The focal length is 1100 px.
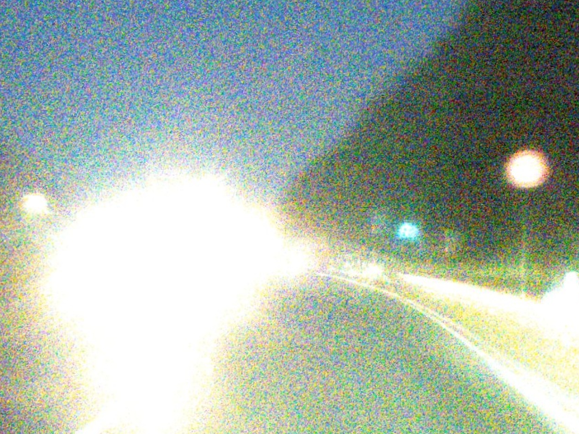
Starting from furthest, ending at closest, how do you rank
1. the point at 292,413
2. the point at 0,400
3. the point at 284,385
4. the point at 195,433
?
the point at 284,385 > the point at 0,400 > the point at 292,413 > the point at 195,433

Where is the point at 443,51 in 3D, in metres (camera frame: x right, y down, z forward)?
(2.65, -2.72, 18.98)

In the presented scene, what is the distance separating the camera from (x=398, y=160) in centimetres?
1927

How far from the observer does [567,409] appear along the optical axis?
36.1 ft

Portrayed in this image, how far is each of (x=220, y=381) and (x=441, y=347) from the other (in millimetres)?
6327

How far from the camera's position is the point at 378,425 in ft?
32.6

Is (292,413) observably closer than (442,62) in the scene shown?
Yes

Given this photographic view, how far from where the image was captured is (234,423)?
1031 cm

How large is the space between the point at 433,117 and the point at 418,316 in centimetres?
332

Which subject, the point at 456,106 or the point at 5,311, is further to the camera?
the point at 5,311

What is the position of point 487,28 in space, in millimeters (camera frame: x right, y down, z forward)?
(3391, -3088, 18812)

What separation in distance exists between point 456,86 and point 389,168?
1810mm

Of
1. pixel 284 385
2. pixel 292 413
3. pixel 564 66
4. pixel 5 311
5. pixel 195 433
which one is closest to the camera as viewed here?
pixel 195 433

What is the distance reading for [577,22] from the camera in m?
18.5

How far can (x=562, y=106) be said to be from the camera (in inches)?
737

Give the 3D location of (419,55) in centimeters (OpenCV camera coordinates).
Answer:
(225, -267, 1910)

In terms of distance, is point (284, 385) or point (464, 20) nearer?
point (284, 385)

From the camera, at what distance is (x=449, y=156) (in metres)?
19.1

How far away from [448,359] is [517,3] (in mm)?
5961

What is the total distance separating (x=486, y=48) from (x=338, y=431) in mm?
10652

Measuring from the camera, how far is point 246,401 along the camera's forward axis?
11740 millimetres

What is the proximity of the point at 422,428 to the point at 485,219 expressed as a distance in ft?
31.2

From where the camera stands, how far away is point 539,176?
18857 millimetres
